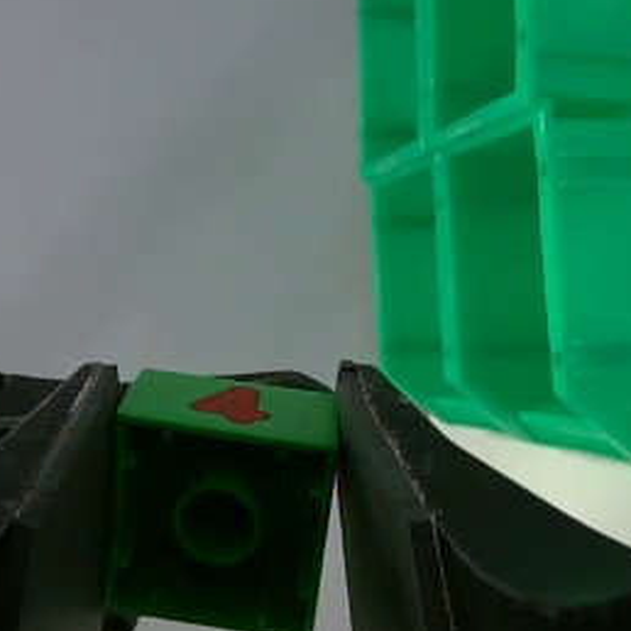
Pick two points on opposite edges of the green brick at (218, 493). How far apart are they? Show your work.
Physical span ≈ 3.4 cm
Endpoints: (201, 623), (234, 383)
Span in the image = √((234 - 201)² + (623 - 383)²) = 242 px
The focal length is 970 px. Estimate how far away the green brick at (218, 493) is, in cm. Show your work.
Depth = focal length × physical span / span in the image = 970 × 3.4 / 242 = 13.6 cm
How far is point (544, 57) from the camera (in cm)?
45.7
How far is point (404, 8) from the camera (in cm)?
68.9
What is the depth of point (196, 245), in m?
0.798
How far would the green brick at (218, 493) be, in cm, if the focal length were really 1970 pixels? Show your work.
Depth = focal length × physical span / span in the image = 1970 × 3.4 / 242 = 27.7 cm
